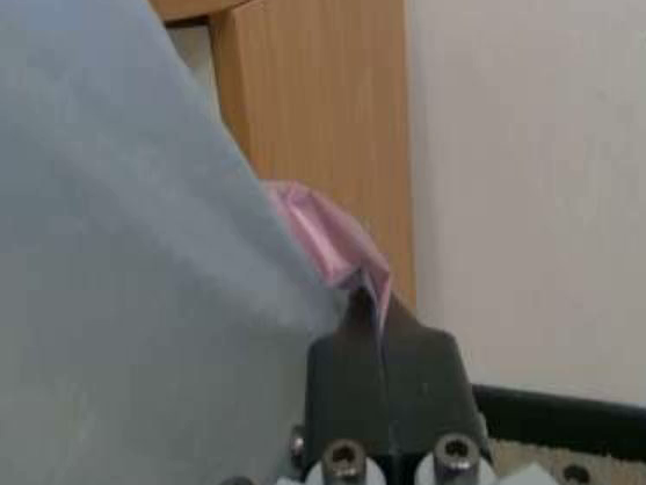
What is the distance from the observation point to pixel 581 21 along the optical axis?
0.552 metres

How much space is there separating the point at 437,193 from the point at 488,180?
0.058 metres

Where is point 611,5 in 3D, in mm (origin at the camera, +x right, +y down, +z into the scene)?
(276, -170, 539)

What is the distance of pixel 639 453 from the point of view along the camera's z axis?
66.4 centimetres

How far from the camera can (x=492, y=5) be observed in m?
0.572

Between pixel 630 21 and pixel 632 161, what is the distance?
10.9cm

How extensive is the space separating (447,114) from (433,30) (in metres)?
0.070

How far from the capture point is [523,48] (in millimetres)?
577

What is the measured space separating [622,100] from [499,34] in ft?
0.436

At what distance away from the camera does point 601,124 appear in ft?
1.904

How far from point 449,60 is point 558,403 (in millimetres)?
342

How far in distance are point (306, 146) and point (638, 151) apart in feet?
1.381

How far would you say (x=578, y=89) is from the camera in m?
0.576

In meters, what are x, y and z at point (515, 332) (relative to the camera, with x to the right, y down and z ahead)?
(0.238, 0.084, 0.695)

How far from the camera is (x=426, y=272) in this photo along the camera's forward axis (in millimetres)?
697

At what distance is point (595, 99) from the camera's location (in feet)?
1.880

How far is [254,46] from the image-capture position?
26.3cm

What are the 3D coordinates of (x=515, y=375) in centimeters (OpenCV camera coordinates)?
(24.5, 12.7, 71.2)
